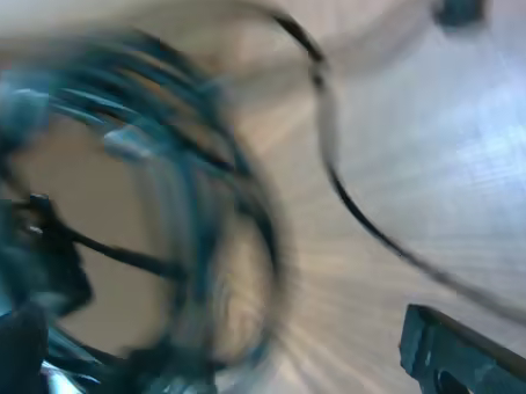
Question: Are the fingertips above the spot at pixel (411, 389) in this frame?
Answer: yes

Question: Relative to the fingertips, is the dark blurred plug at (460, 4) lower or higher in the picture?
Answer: higher

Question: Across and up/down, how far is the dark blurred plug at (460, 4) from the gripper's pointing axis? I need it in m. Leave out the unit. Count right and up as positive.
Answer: 0.12, 0.08

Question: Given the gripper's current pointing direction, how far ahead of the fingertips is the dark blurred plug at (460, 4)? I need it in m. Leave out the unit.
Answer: 0.14

